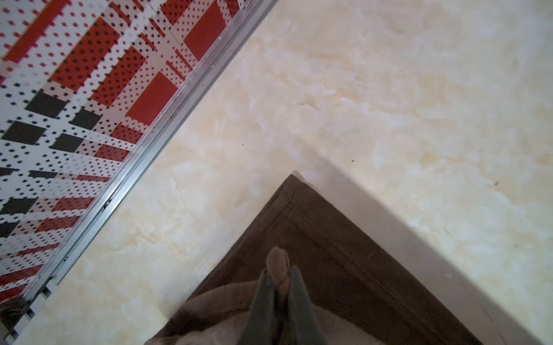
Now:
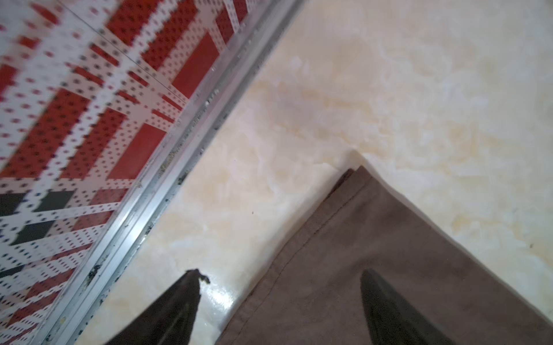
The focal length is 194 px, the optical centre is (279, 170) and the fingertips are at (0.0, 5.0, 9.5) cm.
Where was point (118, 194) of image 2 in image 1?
[134, 135]
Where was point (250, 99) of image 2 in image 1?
[246, 52]
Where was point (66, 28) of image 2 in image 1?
out of view
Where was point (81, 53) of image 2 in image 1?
out of view
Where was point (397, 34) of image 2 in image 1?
out of view
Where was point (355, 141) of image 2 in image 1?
[334, 87]
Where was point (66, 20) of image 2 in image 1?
out of view
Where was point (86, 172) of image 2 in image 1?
[111, 102]
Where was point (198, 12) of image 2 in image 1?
out of view
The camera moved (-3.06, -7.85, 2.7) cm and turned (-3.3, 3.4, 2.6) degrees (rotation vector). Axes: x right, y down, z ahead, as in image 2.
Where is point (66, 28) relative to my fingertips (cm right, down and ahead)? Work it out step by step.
Same point in image 1: out of view, so can't triangulate
Depth ≈ 11.5 cm
Right of the camera ≈ -12.7 cm
Down from the camera ≈ -7.9 cm
From the fingertips = (right, down, depth) − fingertips = (-12.7, -7.9, 11.5) − (0.0, 5.0, 9.5) = (-12.7, -12.9, 2.0) cm
Between the fingers? no
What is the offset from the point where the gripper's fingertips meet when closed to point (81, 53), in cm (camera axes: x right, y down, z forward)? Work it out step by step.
Same point in image 1: out of view, so can't triangulate
Depth ≈ 12.8 cm
Right of the camera ≈ -13.1 cm
Down from the camera ≈ -7.3 cm
From the fingertips = (right, down, depth) − fingertips = (-13.1, -7.3, 12.8) − (0.0, 5.0, 9.5) = (-13.1, -12.3, 3.3) cm
Between the fingers? no
